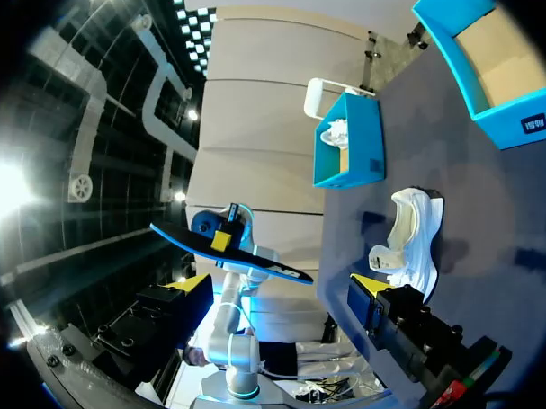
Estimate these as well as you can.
- How much further from the lens than the spot at pixel [196, 195] is the spot at pixel [313, 258]? No need to be exact.
- 0.3m
- I need to know which of the spot at pixel [266, 87] and the spot at pixel [136, 241] is farther from the camera.
- the spot at pixel [136, 241]
- Estimate the camera's range to the spot at pixel [123, 151]. No need to be exact.
- 3.4m
- Estimate the distance that separates the spot at pixel [123, 151] and the spot at pixel [196, 195]. No need to be exact.
- 3.5m
- Is it the spot at pixel [390, 227] or the spot at pixel [214, 227] that's farther from the camera?
- the spot at pixel [390, 227]
- how far away is the spot at pixel [266, 87] from the spot at pixel [390, 227]
No need to be exact.
- 1.9m
